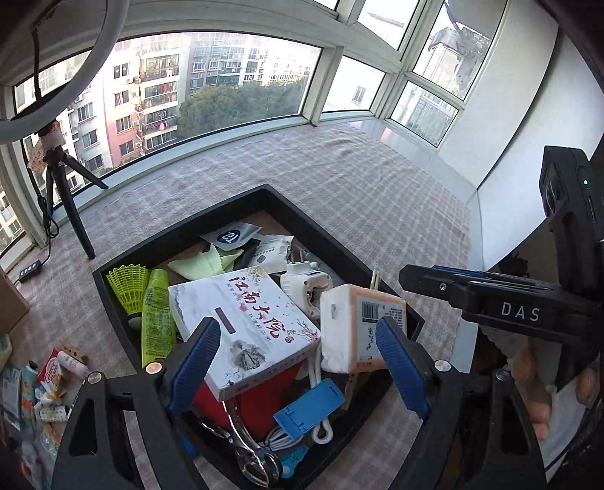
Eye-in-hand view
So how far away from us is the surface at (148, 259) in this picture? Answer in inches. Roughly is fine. 11
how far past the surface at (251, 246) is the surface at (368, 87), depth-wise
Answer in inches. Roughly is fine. 24
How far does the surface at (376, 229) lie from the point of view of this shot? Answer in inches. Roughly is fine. 19
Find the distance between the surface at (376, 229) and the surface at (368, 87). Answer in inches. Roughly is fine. 39
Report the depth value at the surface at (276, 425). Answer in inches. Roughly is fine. 7
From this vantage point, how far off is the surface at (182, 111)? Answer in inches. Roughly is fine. 15
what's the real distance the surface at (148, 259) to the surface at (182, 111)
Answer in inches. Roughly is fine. 13
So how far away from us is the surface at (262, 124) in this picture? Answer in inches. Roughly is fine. 23
